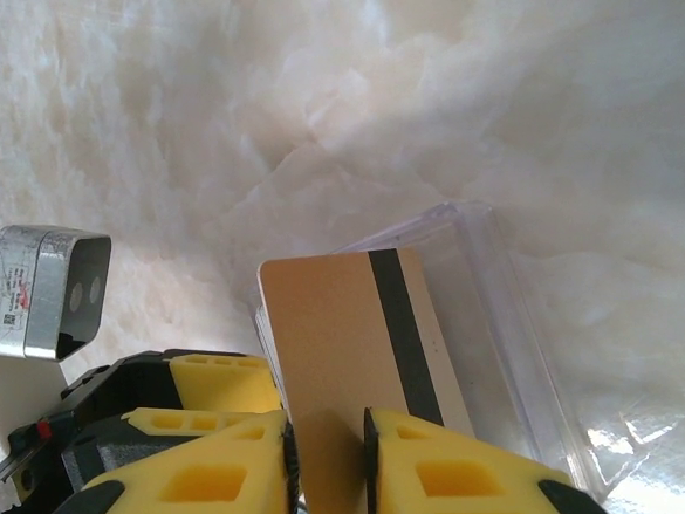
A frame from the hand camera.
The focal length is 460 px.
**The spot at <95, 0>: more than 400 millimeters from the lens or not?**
no

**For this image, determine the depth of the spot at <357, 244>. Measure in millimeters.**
Approximately 187 millimeters.

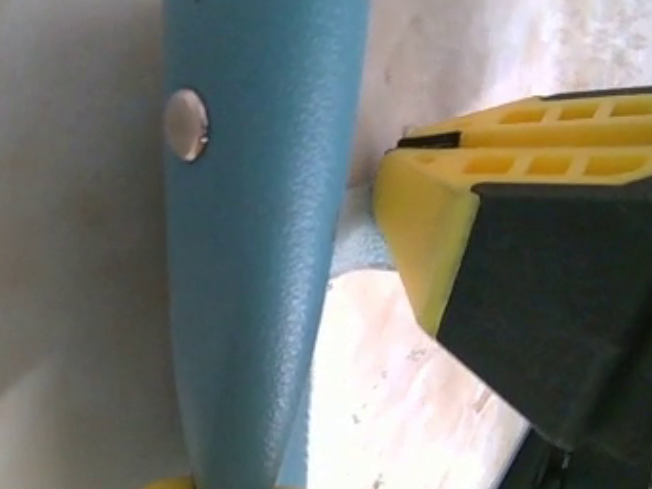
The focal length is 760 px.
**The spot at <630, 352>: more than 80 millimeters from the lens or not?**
yes

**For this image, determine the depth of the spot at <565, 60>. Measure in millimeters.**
Approximately 315 millimeters.

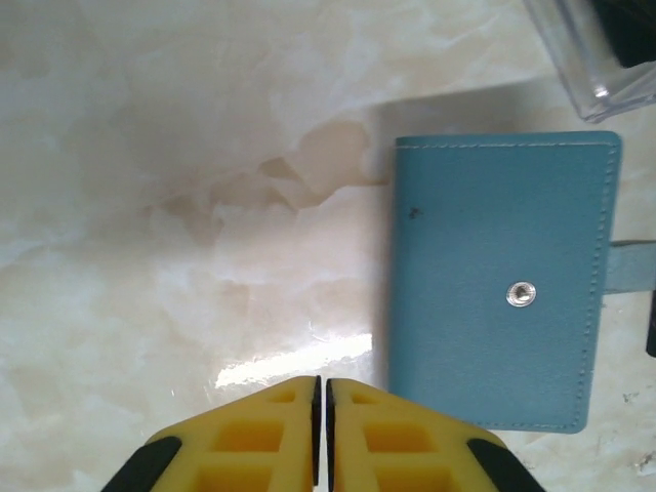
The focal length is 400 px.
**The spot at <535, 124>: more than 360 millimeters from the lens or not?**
no

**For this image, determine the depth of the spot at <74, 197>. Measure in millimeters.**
Approximately 137 millimeters.

